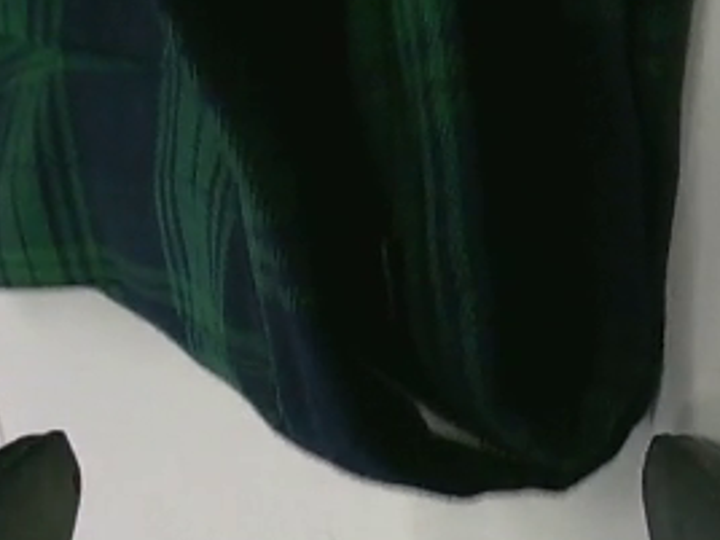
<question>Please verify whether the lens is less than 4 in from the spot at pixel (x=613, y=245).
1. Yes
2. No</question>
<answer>2</answer>
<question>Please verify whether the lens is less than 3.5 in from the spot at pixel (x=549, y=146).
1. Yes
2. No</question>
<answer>2</answer>
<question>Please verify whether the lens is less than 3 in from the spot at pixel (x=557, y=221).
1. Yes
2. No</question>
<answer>2</answer>
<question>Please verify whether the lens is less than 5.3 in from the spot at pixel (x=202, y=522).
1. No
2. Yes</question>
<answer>1</answer>
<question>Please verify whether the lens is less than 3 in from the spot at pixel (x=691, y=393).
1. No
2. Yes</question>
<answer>1</answer>
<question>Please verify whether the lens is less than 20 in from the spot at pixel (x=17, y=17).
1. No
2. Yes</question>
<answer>2</answer>
